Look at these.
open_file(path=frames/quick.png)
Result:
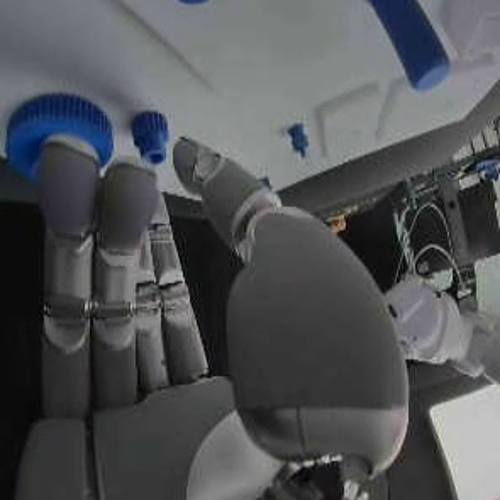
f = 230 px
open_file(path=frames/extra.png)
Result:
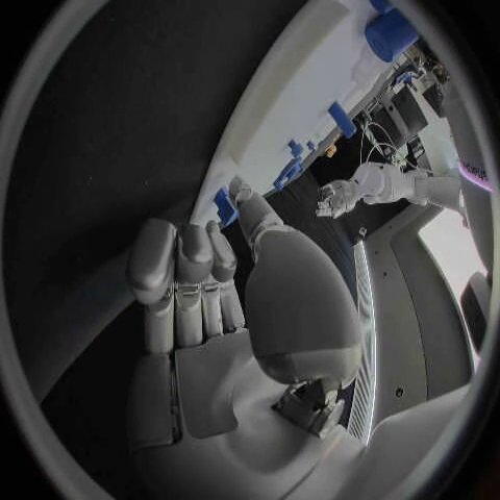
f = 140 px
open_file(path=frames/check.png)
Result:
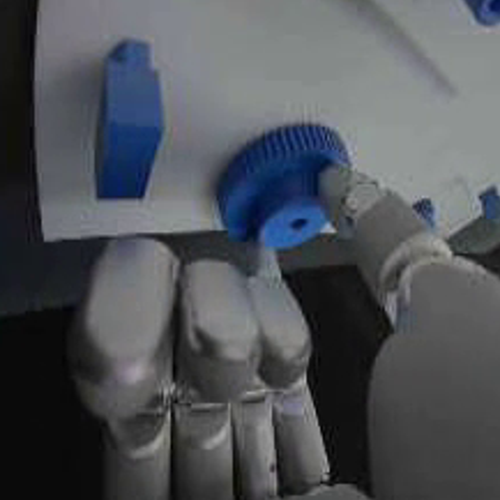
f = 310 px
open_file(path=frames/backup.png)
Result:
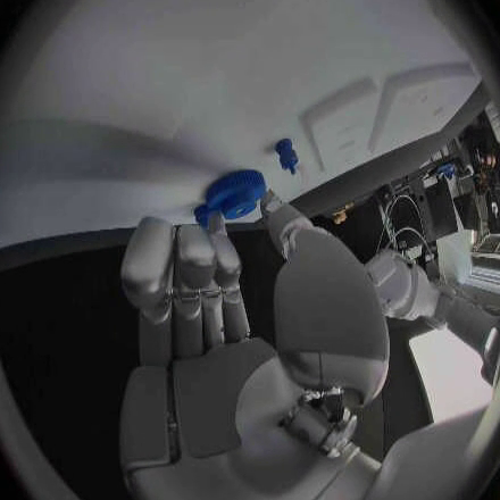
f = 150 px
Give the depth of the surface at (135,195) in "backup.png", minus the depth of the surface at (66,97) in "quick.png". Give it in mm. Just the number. 20
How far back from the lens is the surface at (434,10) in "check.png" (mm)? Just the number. 74
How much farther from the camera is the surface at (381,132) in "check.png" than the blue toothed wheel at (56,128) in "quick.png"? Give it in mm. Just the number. 59
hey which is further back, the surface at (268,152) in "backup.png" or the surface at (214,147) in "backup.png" surface at (268,152) in "backup.png"
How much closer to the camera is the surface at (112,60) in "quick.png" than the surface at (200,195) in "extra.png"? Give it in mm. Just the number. 48
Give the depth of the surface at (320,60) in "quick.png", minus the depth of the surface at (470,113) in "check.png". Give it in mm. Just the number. -22
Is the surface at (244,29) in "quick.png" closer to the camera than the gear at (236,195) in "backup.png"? yes
